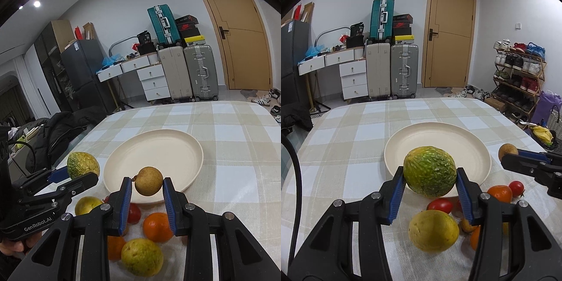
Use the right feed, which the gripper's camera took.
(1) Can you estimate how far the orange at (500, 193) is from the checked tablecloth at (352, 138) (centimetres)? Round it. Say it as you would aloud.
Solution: Forty-two centimetres
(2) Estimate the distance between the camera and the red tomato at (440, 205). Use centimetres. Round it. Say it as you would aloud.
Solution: Twenty centimetres
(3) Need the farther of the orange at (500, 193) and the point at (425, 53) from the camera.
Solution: The point at (425, 53)
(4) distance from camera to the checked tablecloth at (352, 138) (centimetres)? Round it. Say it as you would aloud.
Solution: Thirty-nine centimetres
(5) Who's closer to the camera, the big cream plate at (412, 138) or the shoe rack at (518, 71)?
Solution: The big cream plate
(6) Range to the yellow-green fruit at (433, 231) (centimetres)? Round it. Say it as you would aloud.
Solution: Fourteen centimetres
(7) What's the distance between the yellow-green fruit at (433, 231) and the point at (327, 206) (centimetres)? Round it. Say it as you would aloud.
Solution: Twenty-two centimetres
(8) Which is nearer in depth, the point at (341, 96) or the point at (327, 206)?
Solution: The point at (327, 206)
